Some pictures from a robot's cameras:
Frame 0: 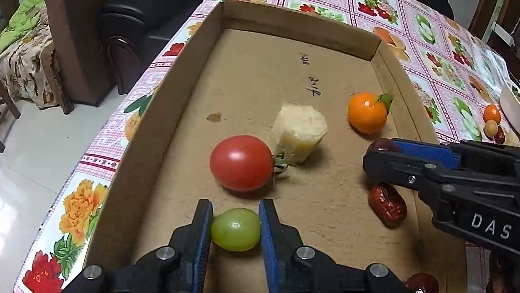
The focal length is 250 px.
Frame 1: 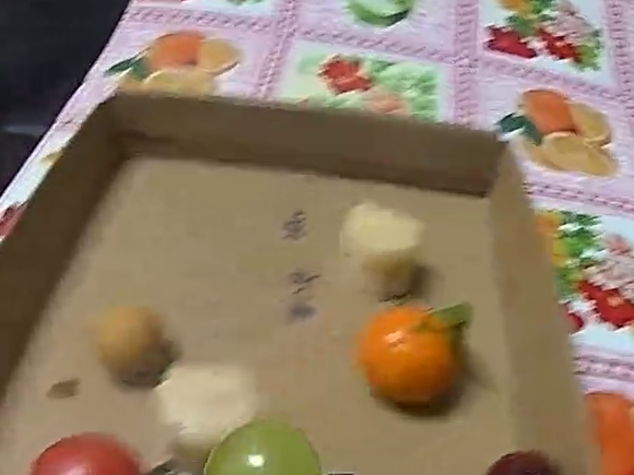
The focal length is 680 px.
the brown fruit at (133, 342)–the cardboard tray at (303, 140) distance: 151 millimetres
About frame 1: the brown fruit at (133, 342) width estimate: 26 millimetres
